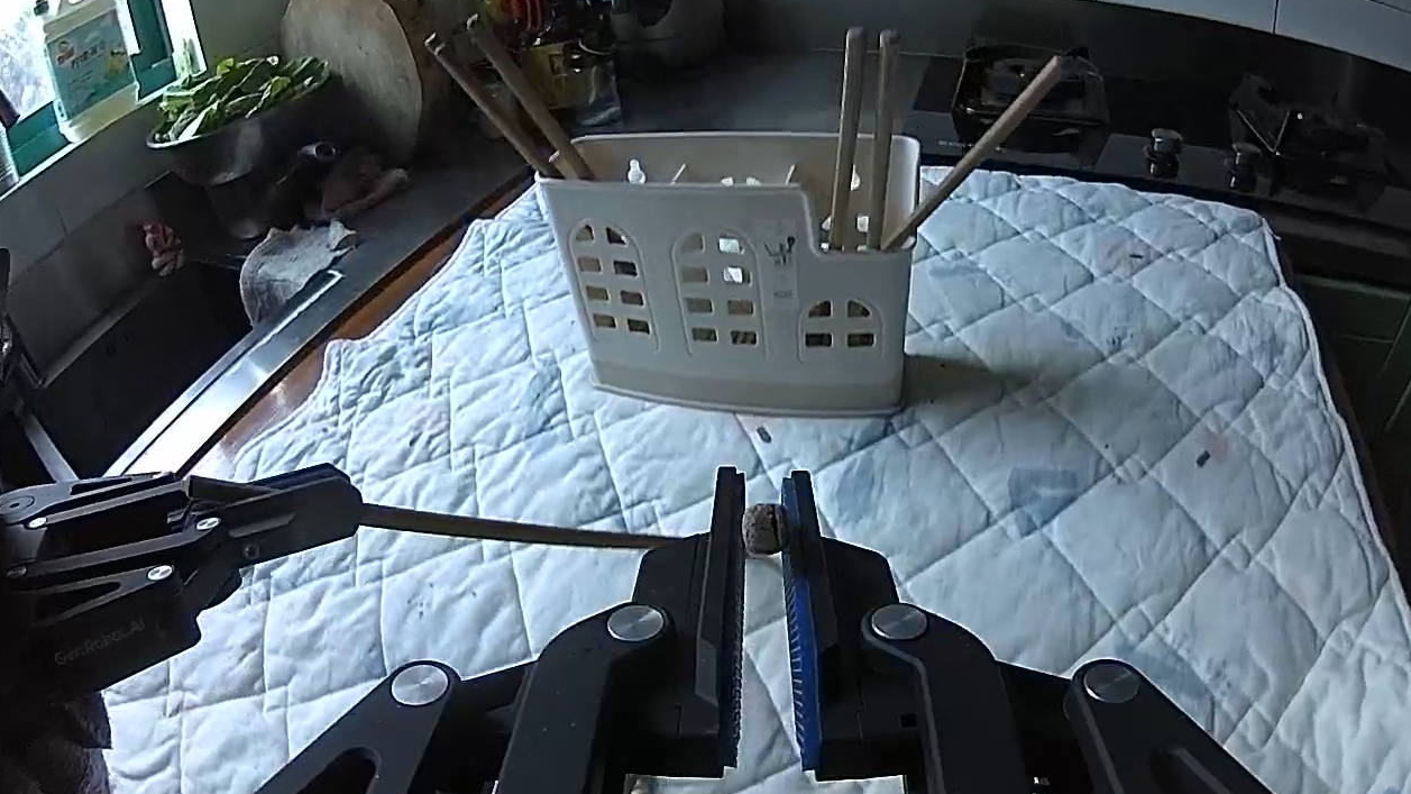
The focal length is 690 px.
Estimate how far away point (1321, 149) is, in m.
0.659
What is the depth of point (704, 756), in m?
0.064
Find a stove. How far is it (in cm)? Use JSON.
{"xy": [1213, 128], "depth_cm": 81.8}
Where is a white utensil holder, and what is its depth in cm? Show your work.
Pixel: (708, 285)
Edge pixels: (568, 274), (909, 274)
Apparent size = 909 - 568 = 341 px
Actual size ≈ 18.4 cm
Distance = focal length * actual size / apparent size = 690 * 18.4 / 341 = 37.2 cm
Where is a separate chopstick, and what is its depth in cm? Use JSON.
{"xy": [958, 173], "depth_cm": 29.8}
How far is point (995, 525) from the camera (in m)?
0.318
